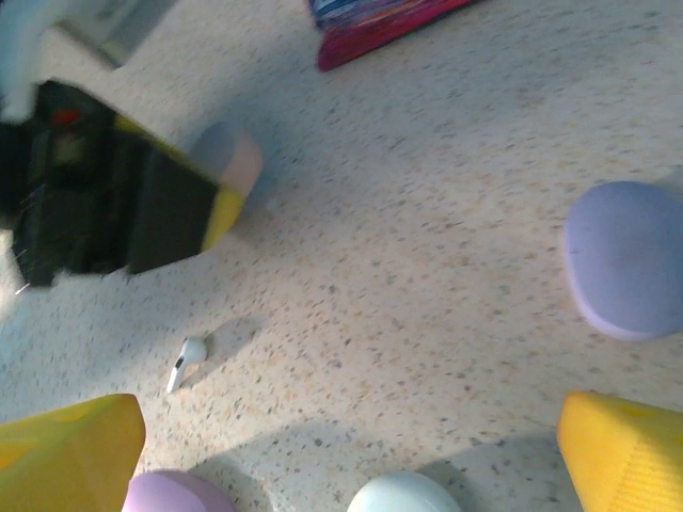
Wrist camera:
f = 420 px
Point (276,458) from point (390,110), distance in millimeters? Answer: 198
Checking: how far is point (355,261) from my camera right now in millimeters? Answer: 220
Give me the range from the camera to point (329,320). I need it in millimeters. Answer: 214
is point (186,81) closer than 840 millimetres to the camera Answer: yes
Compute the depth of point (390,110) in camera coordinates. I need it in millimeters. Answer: 246
